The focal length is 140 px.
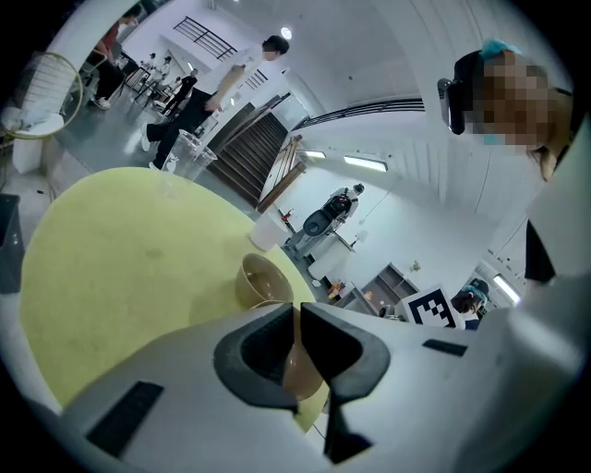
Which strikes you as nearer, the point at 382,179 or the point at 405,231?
the point at 405,231

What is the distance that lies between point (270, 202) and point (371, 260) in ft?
6.59

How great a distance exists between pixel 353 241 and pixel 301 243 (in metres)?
0.84

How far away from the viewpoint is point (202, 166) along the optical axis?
9.12 inches

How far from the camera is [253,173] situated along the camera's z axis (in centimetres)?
280.1

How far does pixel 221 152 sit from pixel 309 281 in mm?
2747

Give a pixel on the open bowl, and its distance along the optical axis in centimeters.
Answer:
(263, 279), 27.3 centimeters

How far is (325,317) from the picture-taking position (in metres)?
0.08

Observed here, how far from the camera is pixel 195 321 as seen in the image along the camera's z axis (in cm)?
12.3

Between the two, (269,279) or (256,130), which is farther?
(256,130)

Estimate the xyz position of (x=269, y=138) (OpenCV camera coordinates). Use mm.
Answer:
(-774, -2951, 3685)

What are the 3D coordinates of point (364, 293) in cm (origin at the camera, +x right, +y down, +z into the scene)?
(95.9, 79.6, 174.3)

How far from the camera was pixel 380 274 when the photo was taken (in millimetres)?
1740

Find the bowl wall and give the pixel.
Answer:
[302, 370]

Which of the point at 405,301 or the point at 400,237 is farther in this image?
the point at 400,237

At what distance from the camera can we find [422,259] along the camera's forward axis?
58.98 inches

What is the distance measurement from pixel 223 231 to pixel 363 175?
3.44 meters

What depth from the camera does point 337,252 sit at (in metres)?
2.02

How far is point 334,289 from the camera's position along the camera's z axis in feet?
6.50
